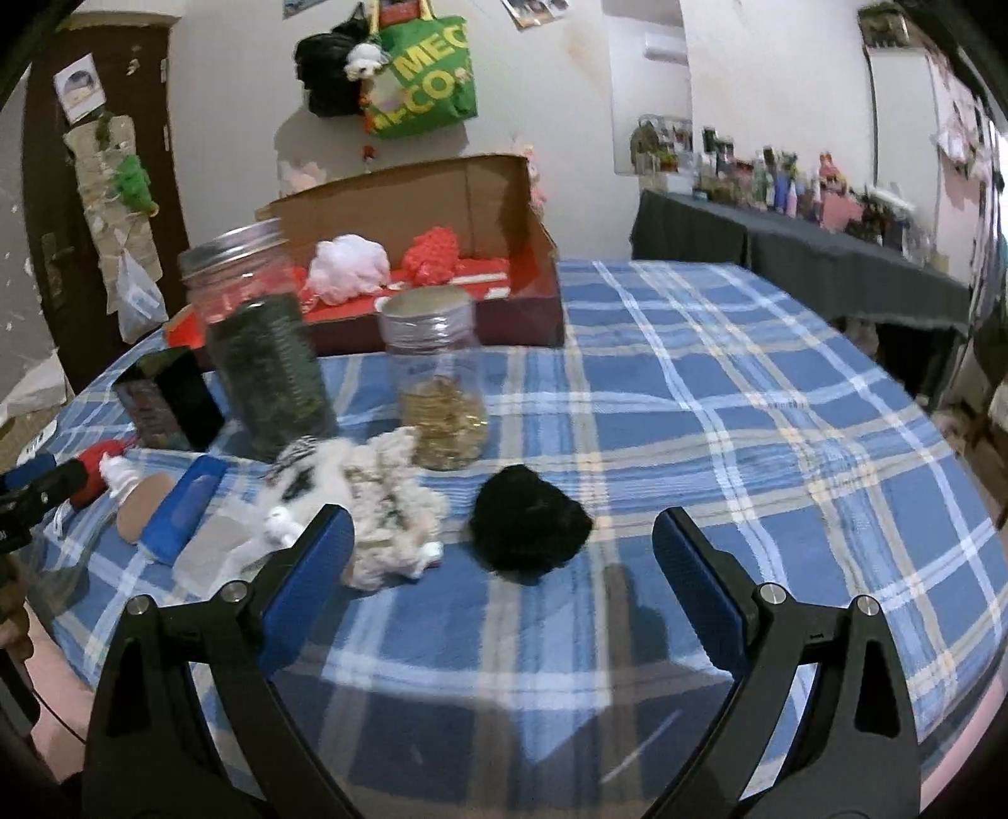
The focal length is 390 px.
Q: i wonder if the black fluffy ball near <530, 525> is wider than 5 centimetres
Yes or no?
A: no
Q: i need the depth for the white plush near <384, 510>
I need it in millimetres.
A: About 151 millimetres from the camera.
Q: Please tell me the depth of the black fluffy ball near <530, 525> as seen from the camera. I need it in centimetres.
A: 12.5 centimetres, roughly.
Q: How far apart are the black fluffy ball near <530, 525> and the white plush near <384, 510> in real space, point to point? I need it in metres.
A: Estimated: 0.064 metres.
